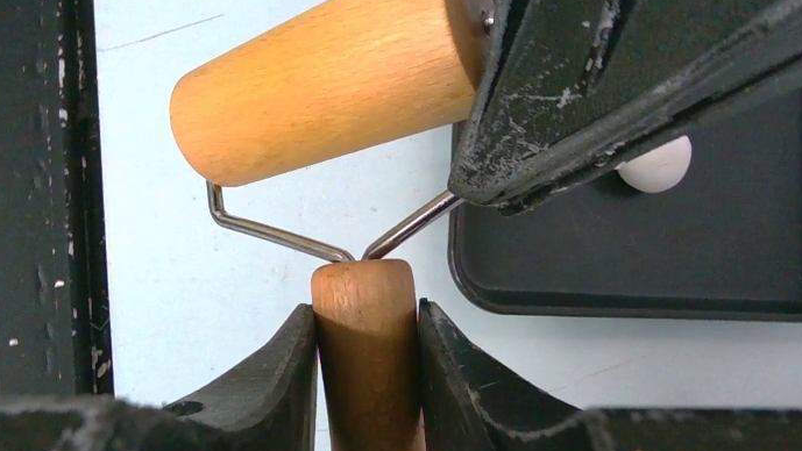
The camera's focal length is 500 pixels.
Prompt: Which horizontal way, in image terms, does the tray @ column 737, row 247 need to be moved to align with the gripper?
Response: left

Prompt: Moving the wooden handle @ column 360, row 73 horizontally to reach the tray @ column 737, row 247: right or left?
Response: right

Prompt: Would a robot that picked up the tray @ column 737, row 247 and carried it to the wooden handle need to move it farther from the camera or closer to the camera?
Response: closer

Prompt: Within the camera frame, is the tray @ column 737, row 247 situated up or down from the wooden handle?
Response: down

